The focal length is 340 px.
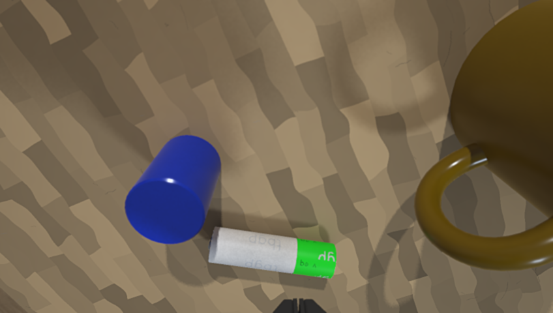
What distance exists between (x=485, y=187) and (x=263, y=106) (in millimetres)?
121

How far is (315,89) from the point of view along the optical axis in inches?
5.97

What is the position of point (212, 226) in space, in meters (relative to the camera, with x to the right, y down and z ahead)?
(-0.035, 0.038, 0.184)

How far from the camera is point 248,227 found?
7.25 inches

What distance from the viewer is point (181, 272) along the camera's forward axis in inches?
7.79

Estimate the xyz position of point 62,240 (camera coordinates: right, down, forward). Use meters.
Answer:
(-0.119, 0.047, 0.188)

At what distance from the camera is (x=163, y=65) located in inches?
5.80

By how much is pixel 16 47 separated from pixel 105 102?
40 millimetres

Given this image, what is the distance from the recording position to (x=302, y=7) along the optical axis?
0.451 ft

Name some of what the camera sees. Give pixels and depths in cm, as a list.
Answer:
- cylinder (175, 191): 12.4 cm
- battery (272, 252): 17.1 cm

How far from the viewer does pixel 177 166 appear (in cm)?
13.1

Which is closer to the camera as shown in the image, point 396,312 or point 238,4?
point 238,4

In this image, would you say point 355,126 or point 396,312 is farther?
point 396,312

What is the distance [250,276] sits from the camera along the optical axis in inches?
7.84

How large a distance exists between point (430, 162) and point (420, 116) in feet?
0.083

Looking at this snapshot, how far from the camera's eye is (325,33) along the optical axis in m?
0.142

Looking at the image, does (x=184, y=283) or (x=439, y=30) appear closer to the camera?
(x=439, y=30)

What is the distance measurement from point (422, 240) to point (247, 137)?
0.372 ft
